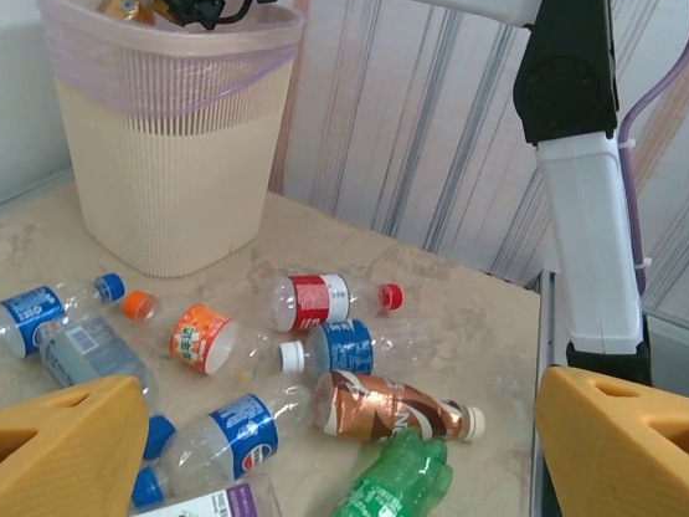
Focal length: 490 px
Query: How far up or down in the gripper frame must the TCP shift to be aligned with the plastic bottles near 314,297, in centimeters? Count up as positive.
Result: -23.6
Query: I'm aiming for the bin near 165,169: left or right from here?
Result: left
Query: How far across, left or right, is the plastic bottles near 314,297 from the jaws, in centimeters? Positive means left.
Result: 2.3
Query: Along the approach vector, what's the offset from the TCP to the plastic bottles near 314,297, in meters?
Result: 0.361
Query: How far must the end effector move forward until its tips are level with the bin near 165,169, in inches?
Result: 15.8
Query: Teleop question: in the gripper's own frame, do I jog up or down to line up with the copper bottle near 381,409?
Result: down
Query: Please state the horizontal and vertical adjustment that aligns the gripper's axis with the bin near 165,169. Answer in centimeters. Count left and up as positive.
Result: (17.7, -10.5)
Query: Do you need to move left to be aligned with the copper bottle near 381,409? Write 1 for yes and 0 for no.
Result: 0
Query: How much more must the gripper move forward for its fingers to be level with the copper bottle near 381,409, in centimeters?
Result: 24.1
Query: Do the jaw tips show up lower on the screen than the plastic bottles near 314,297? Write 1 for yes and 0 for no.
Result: 1
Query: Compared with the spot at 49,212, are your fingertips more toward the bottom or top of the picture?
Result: bottom
